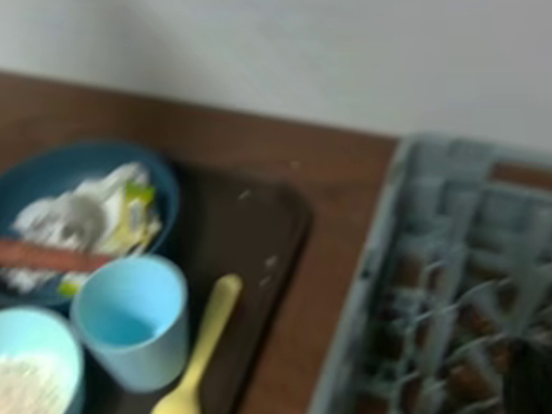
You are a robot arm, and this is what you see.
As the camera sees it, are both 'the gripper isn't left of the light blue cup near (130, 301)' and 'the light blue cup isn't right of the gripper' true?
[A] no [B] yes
B
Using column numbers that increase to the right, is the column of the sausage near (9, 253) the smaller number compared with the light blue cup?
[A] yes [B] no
A
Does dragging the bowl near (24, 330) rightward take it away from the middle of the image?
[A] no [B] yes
A
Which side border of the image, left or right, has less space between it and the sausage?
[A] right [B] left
B
